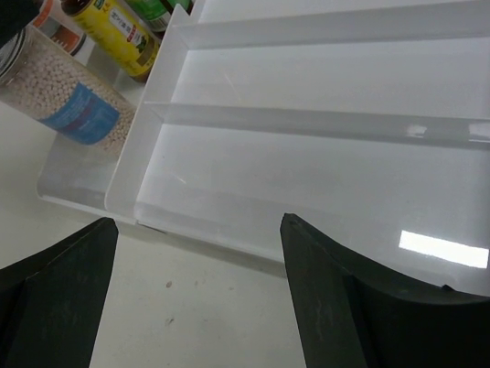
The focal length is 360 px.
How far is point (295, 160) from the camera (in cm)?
26.7
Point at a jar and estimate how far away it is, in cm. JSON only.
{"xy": [30, 75], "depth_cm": 24.7}
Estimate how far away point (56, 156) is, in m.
0.350
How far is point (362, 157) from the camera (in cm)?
24.5
